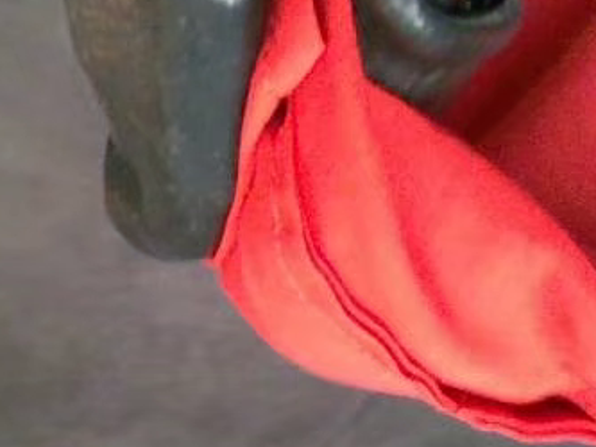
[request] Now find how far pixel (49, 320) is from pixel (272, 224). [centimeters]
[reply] 42 centimeters
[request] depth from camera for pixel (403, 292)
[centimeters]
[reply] 6 centimeters
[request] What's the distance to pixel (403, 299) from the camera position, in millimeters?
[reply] 62 millimeters
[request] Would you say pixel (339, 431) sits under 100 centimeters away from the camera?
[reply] yes
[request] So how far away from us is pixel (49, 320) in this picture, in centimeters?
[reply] 45 centimeters
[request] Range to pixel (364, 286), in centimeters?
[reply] 6 centimeters
